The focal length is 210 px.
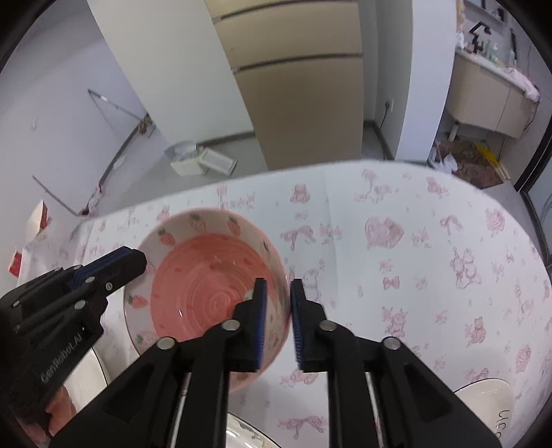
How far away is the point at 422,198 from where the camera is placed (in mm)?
218

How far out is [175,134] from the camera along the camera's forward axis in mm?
1516

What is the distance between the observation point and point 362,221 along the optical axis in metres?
0.221

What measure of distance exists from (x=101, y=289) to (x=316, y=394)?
0.186 metres

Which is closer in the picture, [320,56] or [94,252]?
[94,252]

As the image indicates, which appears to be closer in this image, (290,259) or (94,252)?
(290,259)

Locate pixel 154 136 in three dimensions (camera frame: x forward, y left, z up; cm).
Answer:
(212.1, 149.5, 114.8)

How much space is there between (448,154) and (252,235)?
1.684 m

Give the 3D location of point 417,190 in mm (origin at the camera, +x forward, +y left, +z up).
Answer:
(224, -183, 50)

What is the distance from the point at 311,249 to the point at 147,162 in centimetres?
220.9

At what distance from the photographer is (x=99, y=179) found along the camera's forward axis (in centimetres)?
189.5

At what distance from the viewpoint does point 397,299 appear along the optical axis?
172 millimetres

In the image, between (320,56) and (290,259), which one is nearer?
(290,259)

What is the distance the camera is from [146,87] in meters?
1.077

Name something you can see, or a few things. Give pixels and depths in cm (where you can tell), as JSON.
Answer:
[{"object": "pink bowl", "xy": [207, 293], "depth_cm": 16.5}, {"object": "white plate", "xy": [248, 434]}, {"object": "flowered tablecloth", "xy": [414, 262], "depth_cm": 18.5}, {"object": "beige fridge", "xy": [304, 97], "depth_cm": 75.3}, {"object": "cream dish", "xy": [490, 403]}]

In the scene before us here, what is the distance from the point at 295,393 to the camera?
14.9cm

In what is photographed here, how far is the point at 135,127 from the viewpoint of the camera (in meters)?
2.359

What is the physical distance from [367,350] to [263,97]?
93.2cm
